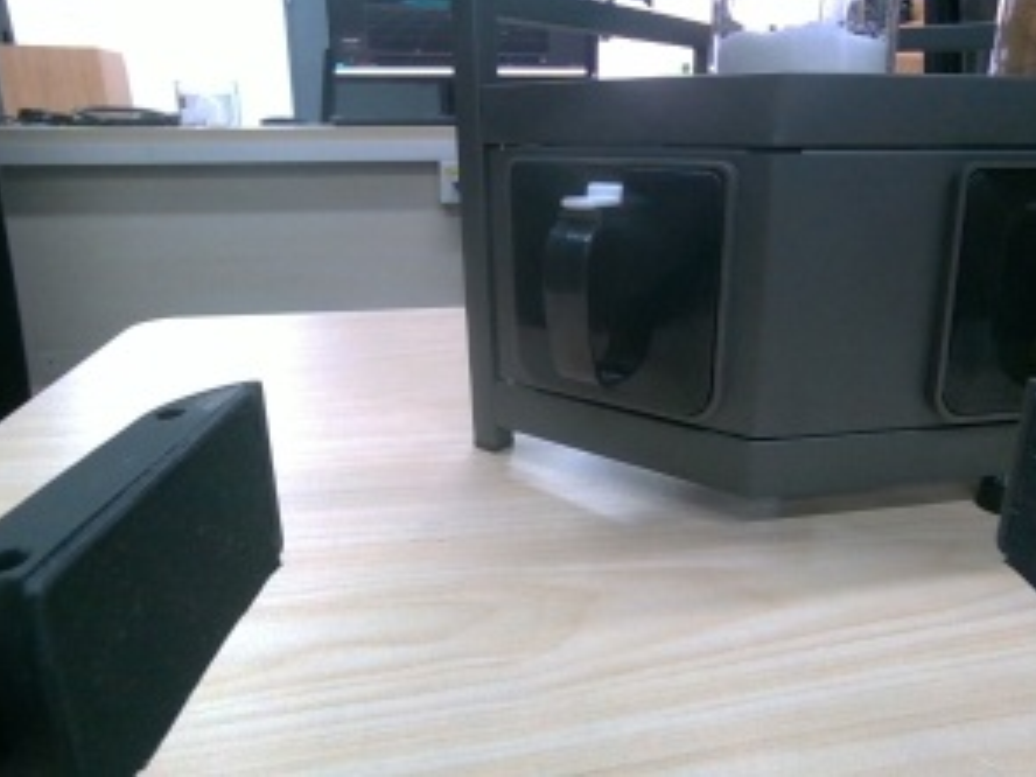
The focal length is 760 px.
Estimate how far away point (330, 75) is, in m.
1.78
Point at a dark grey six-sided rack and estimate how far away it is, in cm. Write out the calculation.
Pixel: (873, 267)
Opposite edges: (839, 491), (889, 78)
Apparent size = √((889 − 839)² + (491 − 78)²) = 416 px
True size ≈ 10.3 cm
Depth = focal length × true size / apparent size = 760 × 10.3 / 416 = 18.8 cm
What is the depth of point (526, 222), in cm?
21.2
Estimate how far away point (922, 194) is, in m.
0.18
